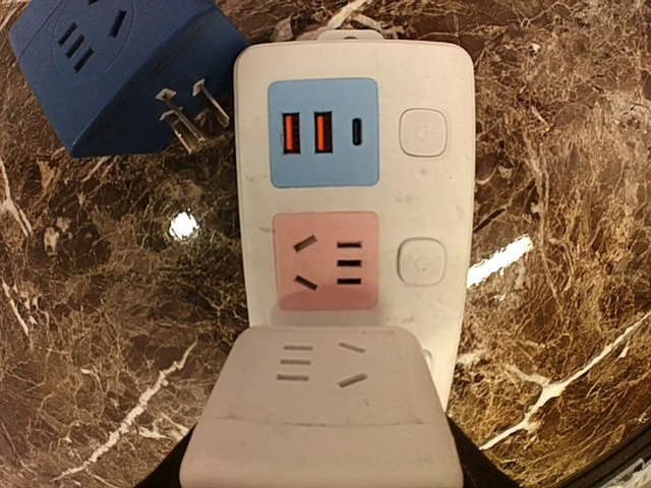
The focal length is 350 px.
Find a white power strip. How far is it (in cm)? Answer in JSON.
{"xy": [356, 129], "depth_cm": 10.2}
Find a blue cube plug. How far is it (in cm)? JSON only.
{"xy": [116, 68], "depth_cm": 7.2}
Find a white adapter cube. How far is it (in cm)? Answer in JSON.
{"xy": [315, 407], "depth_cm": 7.0}
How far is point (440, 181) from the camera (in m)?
0.104
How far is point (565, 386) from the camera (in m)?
0.156
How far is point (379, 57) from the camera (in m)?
0.095
